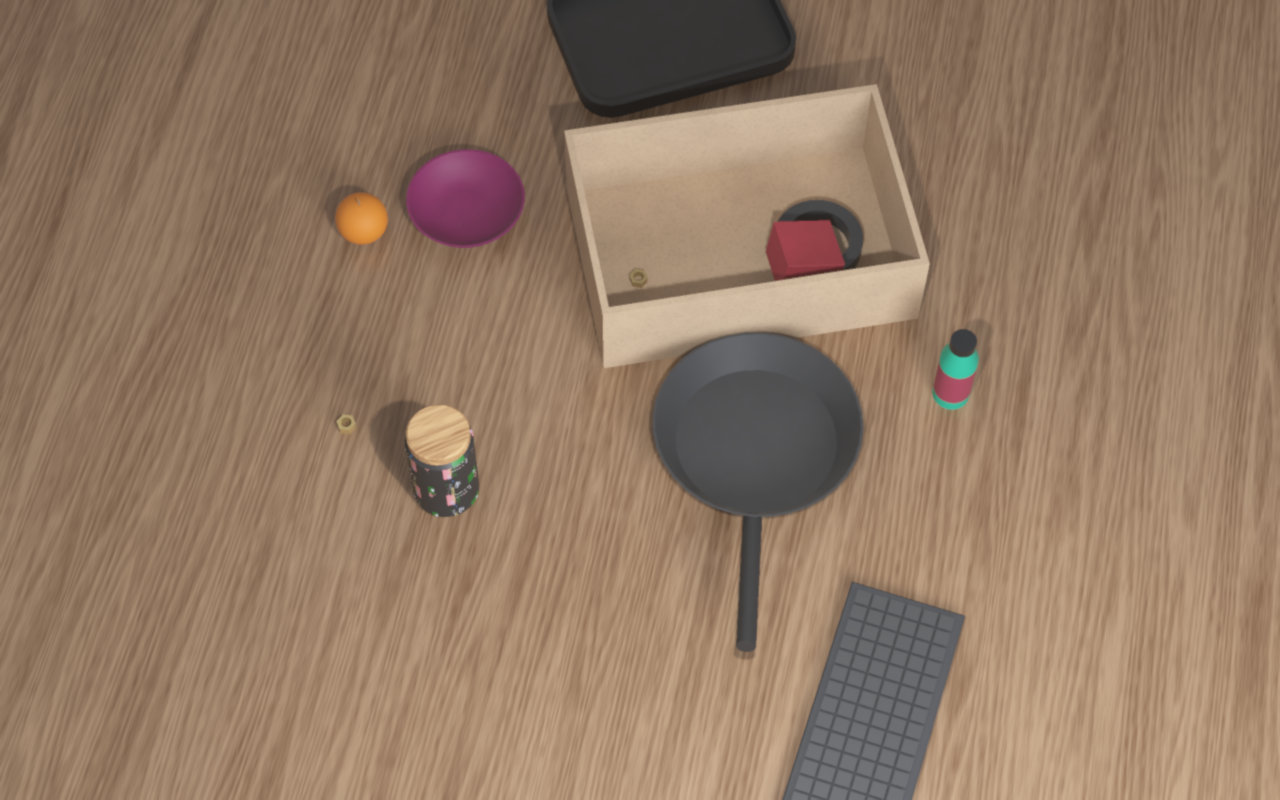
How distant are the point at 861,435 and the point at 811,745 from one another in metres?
0.369

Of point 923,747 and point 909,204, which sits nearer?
point 923,747

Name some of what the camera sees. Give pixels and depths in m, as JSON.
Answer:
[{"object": "nut", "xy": [639, 274], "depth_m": 2.741}, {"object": "block", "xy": [803, 249], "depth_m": 2.665}]

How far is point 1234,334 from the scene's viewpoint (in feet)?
8.895

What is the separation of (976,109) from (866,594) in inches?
27.48

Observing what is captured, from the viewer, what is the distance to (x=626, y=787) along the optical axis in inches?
95.71

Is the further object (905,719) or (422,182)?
(422,182)

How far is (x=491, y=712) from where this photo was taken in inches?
97.34

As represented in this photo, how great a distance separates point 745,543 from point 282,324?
0.626m

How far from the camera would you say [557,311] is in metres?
2.723

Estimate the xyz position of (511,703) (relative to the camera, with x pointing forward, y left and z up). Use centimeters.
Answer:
(247.8, 13.9, -32.9)

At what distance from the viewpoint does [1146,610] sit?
2.535 meters

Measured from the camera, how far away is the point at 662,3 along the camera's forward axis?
2.950 metres

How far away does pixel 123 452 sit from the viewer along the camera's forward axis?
2.627 meters

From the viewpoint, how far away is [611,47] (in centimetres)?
291.4

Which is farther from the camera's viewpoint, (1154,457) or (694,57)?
(694,57)

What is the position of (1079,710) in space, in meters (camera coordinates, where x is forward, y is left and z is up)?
(2.476, -0.476, -0.336)

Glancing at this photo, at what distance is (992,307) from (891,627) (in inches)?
17.63
